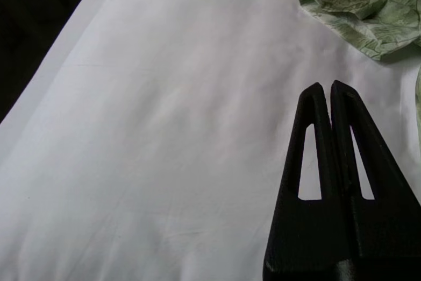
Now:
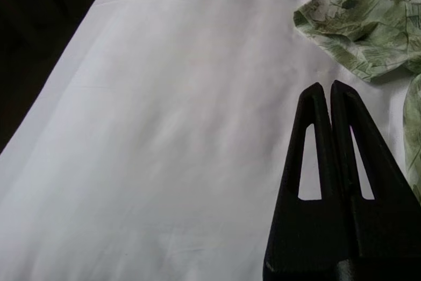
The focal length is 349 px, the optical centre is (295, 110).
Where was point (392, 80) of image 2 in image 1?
[403, 59]
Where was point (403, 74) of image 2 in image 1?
[414, 52]
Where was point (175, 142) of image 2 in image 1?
[173, 121]
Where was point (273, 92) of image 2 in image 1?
[277, 71]
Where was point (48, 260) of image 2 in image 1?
[37, 243]
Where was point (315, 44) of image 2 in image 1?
[322, 23]
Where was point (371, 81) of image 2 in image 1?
[381, 59]
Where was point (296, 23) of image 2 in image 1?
[301, 2]
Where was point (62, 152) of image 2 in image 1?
[54, 131]
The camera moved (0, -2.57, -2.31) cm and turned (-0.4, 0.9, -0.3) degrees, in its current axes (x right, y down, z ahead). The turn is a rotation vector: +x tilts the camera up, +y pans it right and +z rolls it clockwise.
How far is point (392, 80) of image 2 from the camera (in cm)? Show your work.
Match in image 1: (403, 59)
Lens distortion: small
Without the rotation = (403, 59) rotated by (0.4, -0.9, 0.3) degrees = (397, 57)
Disparity in y = 57 - 80 = -23 px
Pixels from centre = 57 - 110 = -53 px
Depth = (focal length * move down - pixels from centre * move ahead) / disparity = (349 * (-2.57) - (-53) * (-2.31)) / (-23) = (-896.93 - 122.43) / (-23) = -1019.36 / (-23) = 44.3 cm
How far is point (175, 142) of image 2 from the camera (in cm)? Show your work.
Match in image 1: (173, 121)
Lens distortion: small
Without the rotation = (173, 121) rotated by (0.4, -0.9, 0.3) degrees = (167, 118)
Disparity in y = 118 - 142 = -24 px
Pixels from centre = 118 - 110 = 8 px
Depth = (focal length * move down - pixels from centre * move ahead) / disparity = (349 * (-2.57) - 8 * (-2.31)) / (-24) = (-896.93 - (-18.48)) / (-24) = -878.45 / (-24) = 36.6 cm
